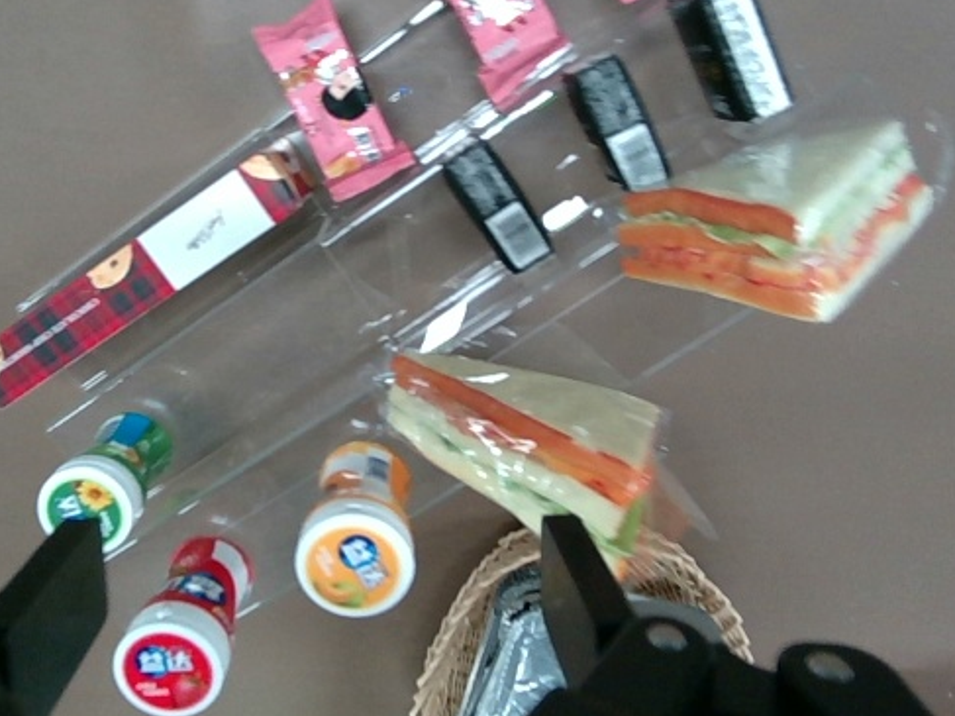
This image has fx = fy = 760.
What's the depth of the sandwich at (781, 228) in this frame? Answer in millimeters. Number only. 291
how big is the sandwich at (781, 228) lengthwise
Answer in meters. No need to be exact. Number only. 0.15
